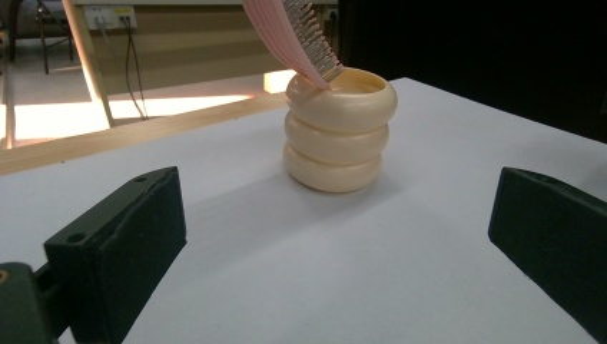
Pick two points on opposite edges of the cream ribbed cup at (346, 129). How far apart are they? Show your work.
Actual size ≈ 9.7 cm
Edge pixels: (286, 128), (389, 130)
Size in pixels = √((389 - 286)² + (130 - 128)²) = 103 px
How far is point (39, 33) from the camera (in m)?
2.718
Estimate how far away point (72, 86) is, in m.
2.315
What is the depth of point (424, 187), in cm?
32.6
